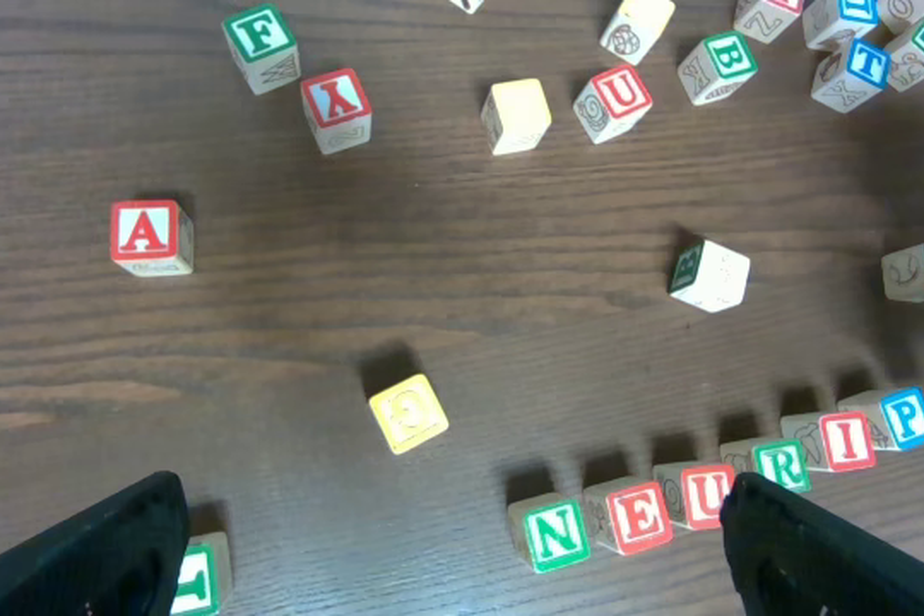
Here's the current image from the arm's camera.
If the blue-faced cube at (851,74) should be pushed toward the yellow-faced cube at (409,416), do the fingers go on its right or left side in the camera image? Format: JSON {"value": "right"}
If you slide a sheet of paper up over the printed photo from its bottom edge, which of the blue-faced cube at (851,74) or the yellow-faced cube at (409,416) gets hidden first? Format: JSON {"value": "the yellow-faced cube"}
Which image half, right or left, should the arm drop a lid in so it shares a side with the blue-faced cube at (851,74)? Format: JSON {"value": "right"}
